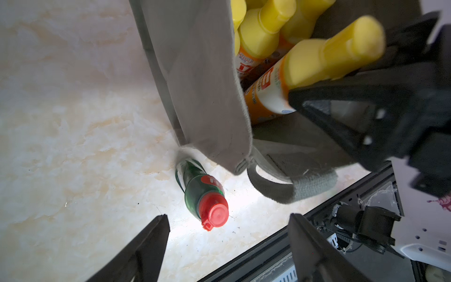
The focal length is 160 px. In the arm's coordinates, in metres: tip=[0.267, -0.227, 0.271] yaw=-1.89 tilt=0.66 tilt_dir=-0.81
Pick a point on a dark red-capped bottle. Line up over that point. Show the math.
Dark red-capped bottle: at (203, 195)
Where the gripper would land: (202, 193)
Gap right in the image ≈ 0.002 m
Gap up in the image ≈ -0.002 m
Image right, in the arm's axes = (cos(yaw), sin(yaw)) = (cos(-1.89), sin(-1.89)) = (-0.314, -0.949)
Image up, in the arm's axes = (-sin(yaw), cos(yaw)) = (0.949, -0.314)
Move = gap right × image right + gap up × image up = 0.002 × (-0.314, -0.949) + (-0.002) × (0.949, -0.314) = (-0.003, -0.001) m
Goal = tip + move = (0.267, -0.227) + (-0.003, -0.001) = (0.264, -0.228) m
Length of the move = √((-0.003)² + (-0.001)²) = 0.003 m
Lined up before moving (within 0.02 m)? 0.003 < 0.02, so yes
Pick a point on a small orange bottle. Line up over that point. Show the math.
Small orange bottle: at (324, 53)
Where the gripper would land: (202, 193)
Gap right in the image ≈ 0.075 m
Gap up in the image ≈ 0.111 m
Image right, in the arm's axes = (cos(yaw), sin(yaw)) = (cos(-1.89), sin(-1.89)) = (-0.314, -0.949)
Image up, in the arm's axes = (-sin(yaw), cos(yaw)) = (0.949, -0.314)
Move = gap right × image right + gap up × image up = 0.075 × (-0.314, -0.949) + 0.111 × (0.949, -0.314) = (0.082, -0.106) m
Goal = tip + move = (0.267, -0.227) + (0.082, -0.106) = (0.349, -0.333) m
Length of the move = √(0.082² + (-0.106)²) = 0.134 m
Lined up before moving (within 0.02 m)? 0.134 ≥ 0.02, so no
